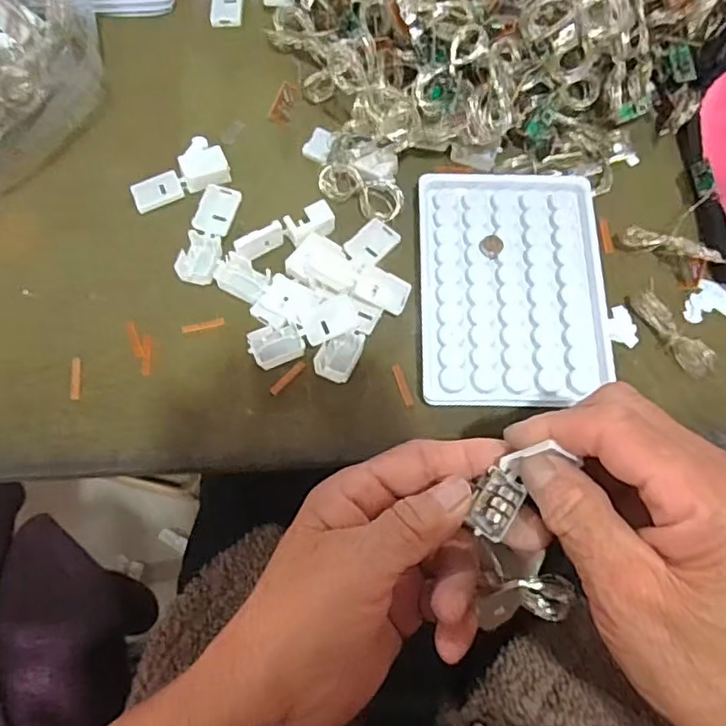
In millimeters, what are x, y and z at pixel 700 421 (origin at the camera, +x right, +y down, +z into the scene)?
(170, 29, 306)

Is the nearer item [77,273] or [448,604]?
[448,604]

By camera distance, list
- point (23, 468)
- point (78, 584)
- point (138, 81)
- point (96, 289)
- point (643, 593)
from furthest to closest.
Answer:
point (78, 584) > point (138, 81) > point (96, 289) > point (23, 468) > point (643, 593)

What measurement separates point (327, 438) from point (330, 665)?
109mm

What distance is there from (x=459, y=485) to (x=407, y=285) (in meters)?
0.117

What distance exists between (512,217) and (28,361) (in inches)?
10.49

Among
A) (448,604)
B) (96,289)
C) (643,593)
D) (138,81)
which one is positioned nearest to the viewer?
(643,593)

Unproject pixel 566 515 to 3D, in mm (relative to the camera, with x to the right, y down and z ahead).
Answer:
(74, 55, 221)

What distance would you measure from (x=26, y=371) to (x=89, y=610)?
0.250 metres

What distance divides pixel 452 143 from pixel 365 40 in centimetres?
7.5

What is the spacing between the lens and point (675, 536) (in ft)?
0.652

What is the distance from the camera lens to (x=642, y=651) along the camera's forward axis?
0.656 ft

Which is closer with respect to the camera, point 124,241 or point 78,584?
point 124,241

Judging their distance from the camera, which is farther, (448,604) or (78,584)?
(78,584)

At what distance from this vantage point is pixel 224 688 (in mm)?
219

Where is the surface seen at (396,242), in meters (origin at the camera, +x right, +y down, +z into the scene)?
(0.018, -0.065, 0.330)

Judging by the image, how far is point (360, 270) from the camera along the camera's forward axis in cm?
31.6

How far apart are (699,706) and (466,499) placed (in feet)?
0.325

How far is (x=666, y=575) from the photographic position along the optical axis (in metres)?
0.199

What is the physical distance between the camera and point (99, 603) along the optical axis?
48.2 cm

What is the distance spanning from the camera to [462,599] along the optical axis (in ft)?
0.767

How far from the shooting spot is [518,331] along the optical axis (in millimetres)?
312

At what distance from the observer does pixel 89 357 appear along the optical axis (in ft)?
1.025
